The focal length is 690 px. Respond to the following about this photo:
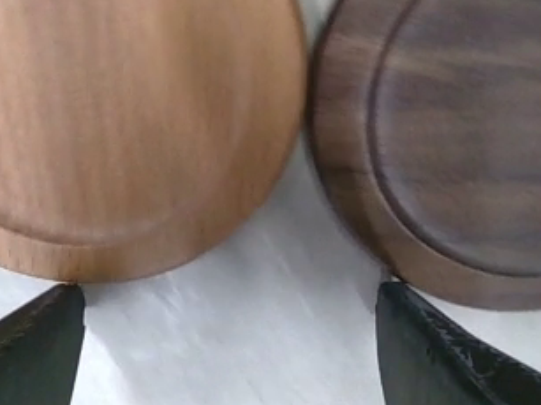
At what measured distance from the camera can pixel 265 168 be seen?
0.427 ft

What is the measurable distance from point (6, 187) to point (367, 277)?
7.7 centimetres

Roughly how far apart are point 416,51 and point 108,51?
56 millimetres

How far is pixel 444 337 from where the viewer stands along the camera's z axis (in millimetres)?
109

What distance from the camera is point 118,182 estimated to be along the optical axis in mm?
134

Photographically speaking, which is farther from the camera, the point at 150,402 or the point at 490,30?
the point at 150,402

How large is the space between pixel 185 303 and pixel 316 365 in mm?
33

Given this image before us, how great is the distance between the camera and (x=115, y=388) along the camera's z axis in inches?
6.40

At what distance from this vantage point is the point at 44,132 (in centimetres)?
13.1

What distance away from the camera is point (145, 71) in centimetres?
12.4

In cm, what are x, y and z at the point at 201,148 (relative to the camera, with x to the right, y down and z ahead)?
(-1.3, -1.0, 13.0)

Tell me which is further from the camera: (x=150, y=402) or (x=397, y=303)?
(x=150, y=402)

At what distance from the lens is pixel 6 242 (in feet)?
0.459

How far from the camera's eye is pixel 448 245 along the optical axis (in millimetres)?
143

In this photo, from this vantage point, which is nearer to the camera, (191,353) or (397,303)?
(397,303)

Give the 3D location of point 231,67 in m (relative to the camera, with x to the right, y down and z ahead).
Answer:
(-0.007, -0.024, 0.123)

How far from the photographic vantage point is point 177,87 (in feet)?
0.411

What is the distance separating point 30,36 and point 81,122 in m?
0.018

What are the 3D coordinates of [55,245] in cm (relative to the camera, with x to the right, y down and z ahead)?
(-4.4, 0.9, 13.9)

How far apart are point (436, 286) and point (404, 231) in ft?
0.052
